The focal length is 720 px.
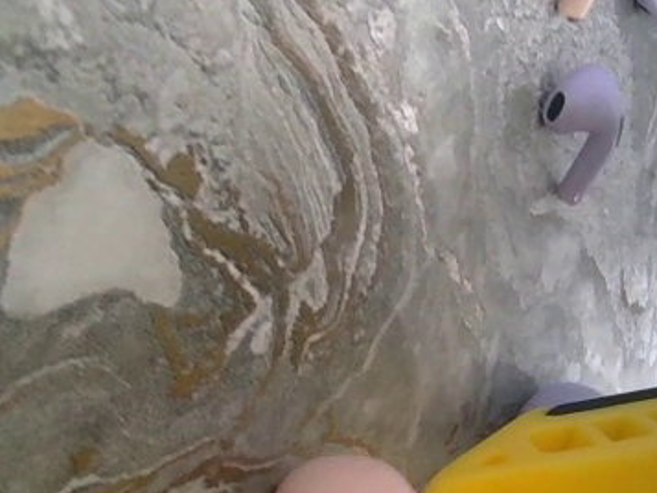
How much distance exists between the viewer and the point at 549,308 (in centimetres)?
18.0

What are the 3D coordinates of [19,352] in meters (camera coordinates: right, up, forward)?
(-0.030, -0.010, 0.070)

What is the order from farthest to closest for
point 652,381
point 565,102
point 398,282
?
point 652,381 > point 565,102 > point 398,282

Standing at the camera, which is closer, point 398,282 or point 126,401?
point 126,401

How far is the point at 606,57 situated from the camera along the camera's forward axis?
179mm

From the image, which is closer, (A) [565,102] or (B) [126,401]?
(B) [126,401]

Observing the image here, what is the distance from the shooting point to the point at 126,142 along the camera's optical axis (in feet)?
0.246

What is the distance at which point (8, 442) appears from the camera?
7.0 cm

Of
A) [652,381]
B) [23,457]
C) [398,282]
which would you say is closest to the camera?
[23,457]

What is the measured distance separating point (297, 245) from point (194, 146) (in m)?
0.023

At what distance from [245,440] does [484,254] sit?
69mm

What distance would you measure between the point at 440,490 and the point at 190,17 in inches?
3.31

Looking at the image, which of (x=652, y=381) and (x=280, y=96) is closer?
(x=280, y=96)

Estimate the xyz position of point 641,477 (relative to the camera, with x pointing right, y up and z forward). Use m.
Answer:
(0.054, -0.040, 0.121)

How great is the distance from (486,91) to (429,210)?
2.6 centimetres

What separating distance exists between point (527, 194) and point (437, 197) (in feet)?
0.123

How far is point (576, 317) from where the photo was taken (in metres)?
0.198

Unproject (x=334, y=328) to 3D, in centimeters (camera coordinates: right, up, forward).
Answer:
(0.1, -1.2, 10.9)

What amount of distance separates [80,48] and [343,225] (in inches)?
1.89

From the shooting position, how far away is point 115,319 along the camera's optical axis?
7.8 centimetres

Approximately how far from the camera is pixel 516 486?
11.9cm

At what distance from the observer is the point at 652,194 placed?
0.767ft

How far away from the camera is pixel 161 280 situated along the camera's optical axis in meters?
0.082
